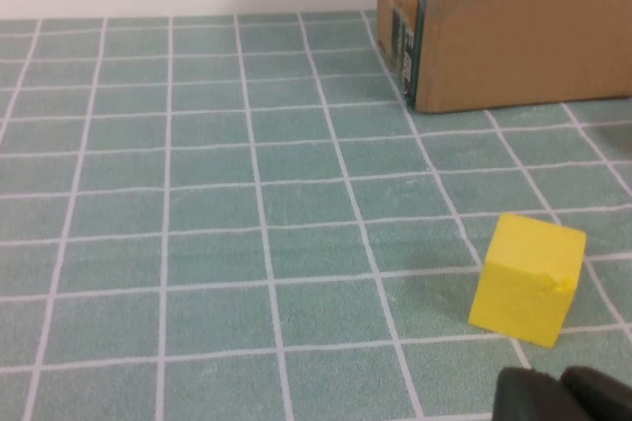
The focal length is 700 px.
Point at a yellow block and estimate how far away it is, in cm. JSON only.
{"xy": [527, 278], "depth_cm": 27.3}
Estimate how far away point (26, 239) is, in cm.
34.7
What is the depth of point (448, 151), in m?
0.402
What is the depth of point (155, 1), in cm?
53.5
